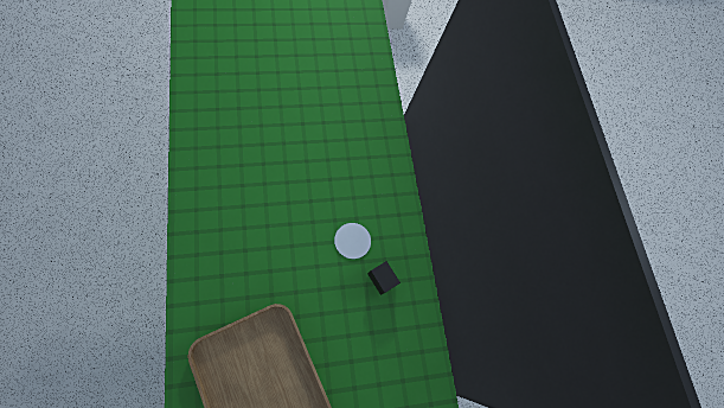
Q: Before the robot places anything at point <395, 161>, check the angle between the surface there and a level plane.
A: 0°
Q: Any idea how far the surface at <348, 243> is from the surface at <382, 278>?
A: 125 mm
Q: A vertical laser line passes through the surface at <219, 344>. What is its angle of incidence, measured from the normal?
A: 0°
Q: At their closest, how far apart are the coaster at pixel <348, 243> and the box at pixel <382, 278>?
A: 42 mm
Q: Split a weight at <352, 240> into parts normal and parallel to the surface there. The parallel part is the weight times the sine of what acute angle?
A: 0°
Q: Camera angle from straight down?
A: 21°
